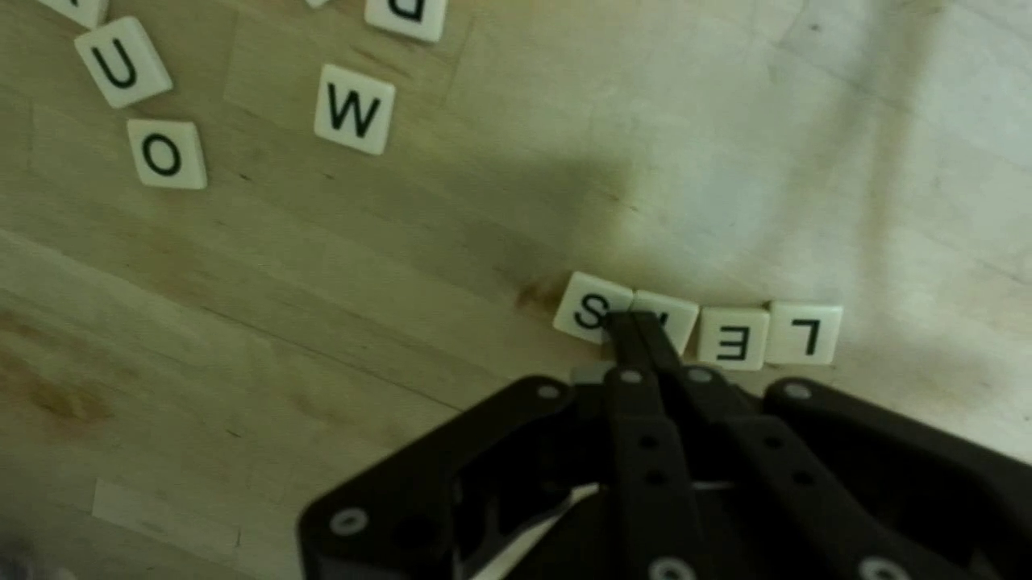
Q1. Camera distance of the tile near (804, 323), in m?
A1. 0.166 metres

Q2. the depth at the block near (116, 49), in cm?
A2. 15.3 centimetres

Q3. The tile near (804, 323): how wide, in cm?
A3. 1.9 centimetres

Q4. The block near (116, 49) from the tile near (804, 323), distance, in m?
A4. 0.198 metres

